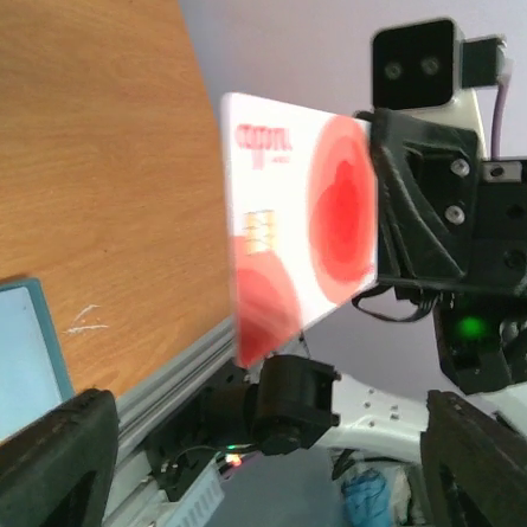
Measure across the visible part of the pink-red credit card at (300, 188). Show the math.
Actual span: about 5.2 cm
Edges: (296, 105), (309, 325)
Span in the image = sqrt((309 - 296)^2 + (325 - 105)^2) = 220 px
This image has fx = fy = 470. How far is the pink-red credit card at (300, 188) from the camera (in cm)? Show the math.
Distance from the camera = focal length * actual span / span in the image = 470 * 5.2 / 220 = 11.1 cm
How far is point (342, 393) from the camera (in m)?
0.456
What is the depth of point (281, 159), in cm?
9.8
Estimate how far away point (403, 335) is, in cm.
74.6
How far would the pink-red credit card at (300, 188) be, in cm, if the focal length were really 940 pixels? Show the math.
Distance from the camera = focal length * actual span / span in the image = 940 * 5.2 / 220 = 22.2 cm
